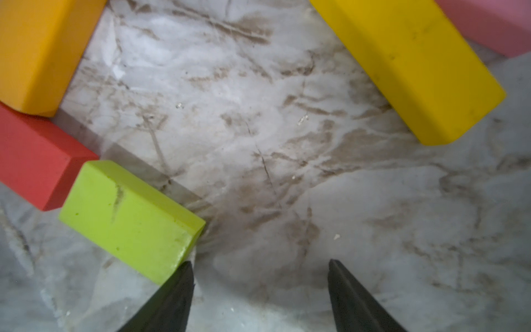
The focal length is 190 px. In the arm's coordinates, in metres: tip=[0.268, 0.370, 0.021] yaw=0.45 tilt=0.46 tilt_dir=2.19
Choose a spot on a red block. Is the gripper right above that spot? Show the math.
Red block: at (43, 157)
Where the gripper would land: (263, 267)
Error right in the picture ≈ -0.100 m
Error up in the picture ≈ 0.054 m
Picture right, in the arm's axes = (cos(yaw), sin(yaw)) = (cos(0.45), sin(0.45)) = (0.900, 0.435)
Picture up, in the arm's axes = (-sin(yaw), cos(yaw)) = (-0.435, 0.900)
Move = error right × picture right + error up × picture up = -0.100 × (0.900, 0.435) + 0.054 × (-0.435, 0.900) = (-0.113, 0.005) m
Goal = tip + move = (0.268, 0.370) + (-0.113, 0.005) = (0.155, 0.375) m
Length of the move = √((-0.113)² + 0.005²) = 0.113 m
Lined up (within 0.02 m)? 0.113 ≥ 0.02, so no
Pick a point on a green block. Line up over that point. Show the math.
Green block: at (115, 209)
Where the gripper would land: (263, 267)
Error right in the picture ≈ -0.064 m
Error up in the picture ≈ 0.032 m
Picture right, in the arm's axes = (cos(yaw), sin(yaw)) = (cos(0.45), sin(0.45)) = (0.900, 0.435)
Picture up, in the arm's axes = (-sin(yaw), cos(yaw)) = (-0.435, 0.900)
Move = error right × picture right + error up × picture up = -0.064 × (0.900, 0.435) + 0.032 × (-0.435, 0.900) = (-0.072, 0.001) m
Goal = tip + move = (0.268, 0.370) + (-0.072, 0.001) = (0.196, 0.371) m
Length of the move = √((-0.072)² + 0.001²) = 0.072 m
Already lined up (within 0.02 m)? 0.072 ≥ 0.02, so no
